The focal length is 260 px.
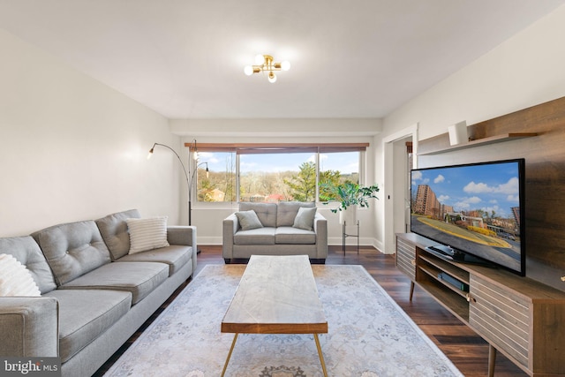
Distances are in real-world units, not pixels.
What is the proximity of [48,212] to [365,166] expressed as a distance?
15.9ft

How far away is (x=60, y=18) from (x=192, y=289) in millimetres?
2766

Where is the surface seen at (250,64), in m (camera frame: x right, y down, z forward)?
(-0.32, -1.24, 2.58)

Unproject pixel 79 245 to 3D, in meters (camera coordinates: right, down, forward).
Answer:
(-1.92, 0.54, 2.43)

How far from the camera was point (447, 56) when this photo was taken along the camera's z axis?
2.37 meters

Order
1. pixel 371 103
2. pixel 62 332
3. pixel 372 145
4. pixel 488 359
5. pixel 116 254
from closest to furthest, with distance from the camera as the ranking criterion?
pixel 62 332 → pixel 488 359 → pixel 116 254 → pixel 371 103 → pixel 372 145

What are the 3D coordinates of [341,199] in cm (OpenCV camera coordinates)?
(116, 21, 509)

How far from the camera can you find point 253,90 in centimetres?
330

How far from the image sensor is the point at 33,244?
2029 mm

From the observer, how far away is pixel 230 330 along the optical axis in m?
1.56

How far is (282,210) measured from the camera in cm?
469

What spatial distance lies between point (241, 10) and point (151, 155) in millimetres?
3135

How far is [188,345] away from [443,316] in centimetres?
233

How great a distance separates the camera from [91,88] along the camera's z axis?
2.90 meters

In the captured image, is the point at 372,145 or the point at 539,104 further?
the point at 372,145

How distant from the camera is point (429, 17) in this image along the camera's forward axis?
1813 millimetres

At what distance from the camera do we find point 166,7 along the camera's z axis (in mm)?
1709

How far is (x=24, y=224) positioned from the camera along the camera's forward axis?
218 cm

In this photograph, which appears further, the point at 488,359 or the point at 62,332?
the point at 488,359

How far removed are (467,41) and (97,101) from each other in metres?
3.79

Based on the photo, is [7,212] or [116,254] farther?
[116,254]

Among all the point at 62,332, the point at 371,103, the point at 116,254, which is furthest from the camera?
the point at 371,103

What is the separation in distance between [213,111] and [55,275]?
3.04 m
